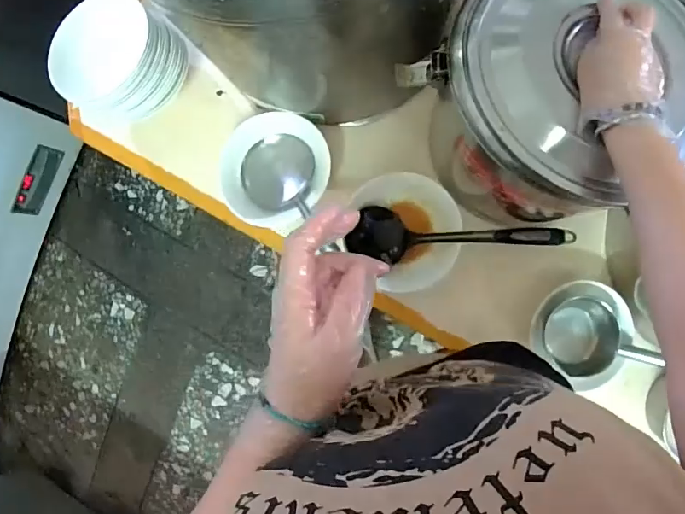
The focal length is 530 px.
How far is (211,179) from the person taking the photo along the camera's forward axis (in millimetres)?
818

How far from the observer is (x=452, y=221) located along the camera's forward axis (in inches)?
29.64

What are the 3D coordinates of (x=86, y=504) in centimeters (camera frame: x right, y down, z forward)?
(-87.3, 76.6, 144.2)

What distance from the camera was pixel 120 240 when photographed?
1.503m

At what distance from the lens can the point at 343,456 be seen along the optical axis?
275 millimetres

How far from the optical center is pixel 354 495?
0.799ft

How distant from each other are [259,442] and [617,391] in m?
0.631

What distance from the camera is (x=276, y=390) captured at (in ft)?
1.108

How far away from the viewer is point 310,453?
286 mm

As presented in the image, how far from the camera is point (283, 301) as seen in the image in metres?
0.340

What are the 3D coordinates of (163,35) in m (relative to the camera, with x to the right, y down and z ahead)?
(-0.271, -0.332, 0.701)

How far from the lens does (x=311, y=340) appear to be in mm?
325

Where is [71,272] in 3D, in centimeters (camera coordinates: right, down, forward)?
(-86.7, 2.3, 151.7)
